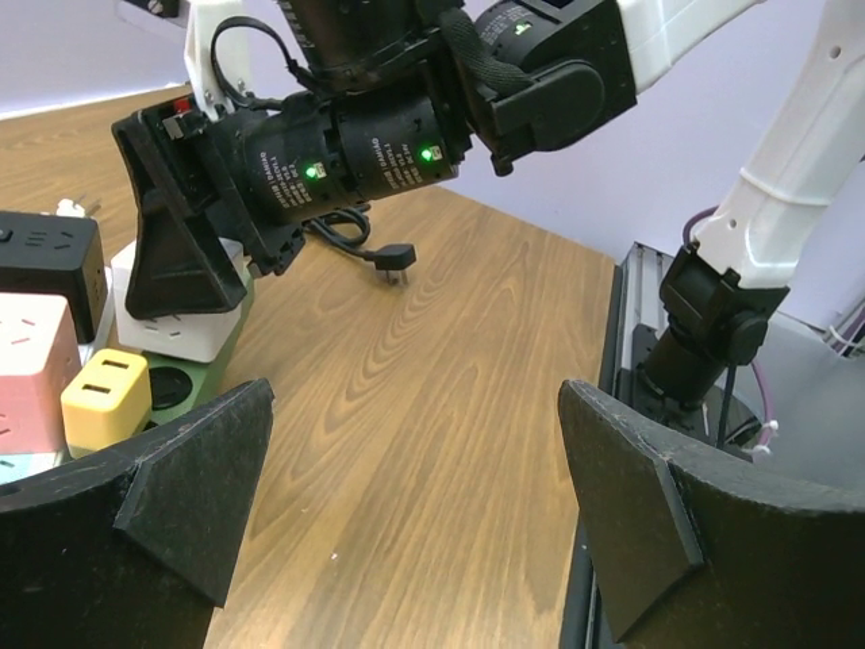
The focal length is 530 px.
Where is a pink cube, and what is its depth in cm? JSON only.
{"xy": [41, 361], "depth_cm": 24.6}
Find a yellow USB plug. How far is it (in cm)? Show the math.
Pixel: (106, 402)
Endpoints: (63, 407), (150, 395)
Size in pixels = sqrt((150 - 63)^2 + (407 - 395)^2) = 88 px
True size: about 4.1 cm
Distance = focal length * true size / size in pixels = 530 * 4.1 / 88 = 24.7 cm
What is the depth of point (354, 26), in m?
0.211
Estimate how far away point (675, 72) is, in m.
0.637
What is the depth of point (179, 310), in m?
0.295
